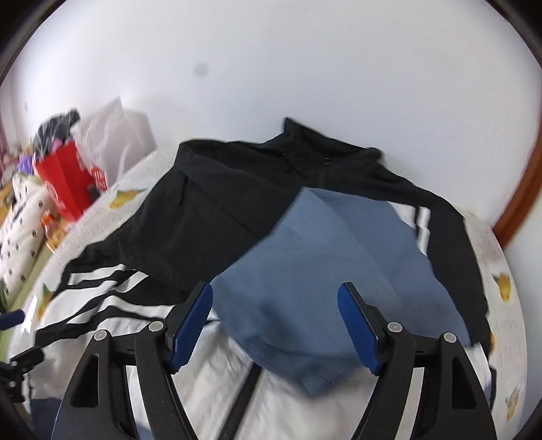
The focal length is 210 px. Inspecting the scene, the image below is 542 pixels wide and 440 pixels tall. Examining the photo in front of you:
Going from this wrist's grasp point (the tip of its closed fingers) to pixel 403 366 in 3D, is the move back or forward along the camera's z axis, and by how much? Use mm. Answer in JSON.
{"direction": "back", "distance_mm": 80}

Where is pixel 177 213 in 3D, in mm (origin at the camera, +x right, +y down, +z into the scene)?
(-143, -25, 277)

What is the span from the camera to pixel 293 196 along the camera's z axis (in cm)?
30.8

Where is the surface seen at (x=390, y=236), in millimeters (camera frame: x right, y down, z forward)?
(150, 8, 244)

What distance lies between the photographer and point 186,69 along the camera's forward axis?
1.062ft

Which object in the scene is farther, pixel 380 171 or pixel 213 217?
pixel 380 171

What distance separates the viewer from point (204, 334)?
0.516 ft

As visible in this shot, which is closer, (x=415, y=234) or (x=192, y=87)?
(x=415, y=234)

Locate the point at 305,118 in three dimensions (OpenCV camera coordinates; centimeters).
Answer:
(5.6, -21.6, 36.0)

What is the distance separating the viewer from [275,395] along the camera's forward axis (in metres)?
0.123

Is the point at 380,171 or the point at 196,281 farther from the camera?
the point at 380,171

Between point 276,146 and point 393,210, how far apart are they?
23.6 cm

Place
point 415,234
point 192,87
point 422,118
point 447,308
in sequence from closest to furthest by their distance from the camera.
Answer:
1. point 447,308
2. point 415,234
3. point 422,118
4. point 192,87

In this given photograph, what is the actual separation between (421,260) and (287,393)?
0.718 ft

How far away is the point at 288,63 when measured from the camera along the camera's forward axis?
29.0 cm

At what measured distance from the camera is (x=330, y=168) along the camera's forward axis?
14.44 inches

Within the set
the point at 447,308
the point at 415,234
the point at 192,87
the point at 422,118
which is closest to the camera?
the point at 447,308

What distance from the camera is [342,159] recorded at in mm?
372

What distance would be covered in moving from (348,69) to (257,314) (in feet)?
1.303

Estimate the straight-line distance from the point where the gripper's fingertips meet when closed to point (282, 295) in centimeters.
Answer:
4.8

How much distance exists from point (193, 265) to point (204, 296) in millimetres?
141

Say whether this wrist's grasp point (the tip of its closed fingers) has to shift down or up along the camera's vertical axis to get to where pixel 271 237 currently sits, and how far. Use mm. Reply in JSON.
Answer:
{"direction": "up", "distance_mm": 29}

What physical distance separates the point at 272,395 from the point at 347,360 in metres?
0.068

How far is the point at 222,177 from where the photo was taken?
297mm

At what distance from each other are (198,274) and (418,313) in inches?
9.54

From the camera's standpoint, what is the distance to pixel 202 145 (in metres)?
0.352

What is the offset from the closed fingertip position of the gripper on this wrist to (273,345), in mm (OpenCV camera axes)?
(-3, 58, 24)
